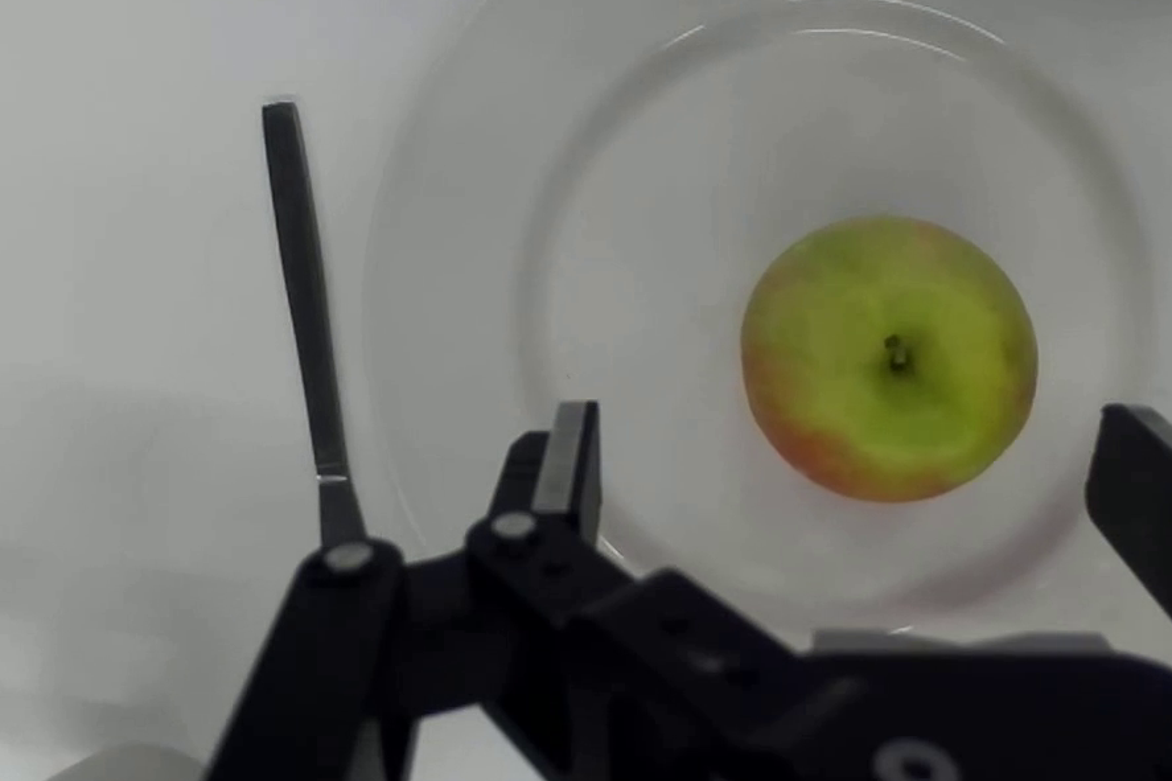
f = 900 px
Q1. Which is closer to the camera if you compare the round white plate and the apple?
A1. The apple

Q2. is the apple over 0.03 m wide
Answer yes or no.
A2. Yes

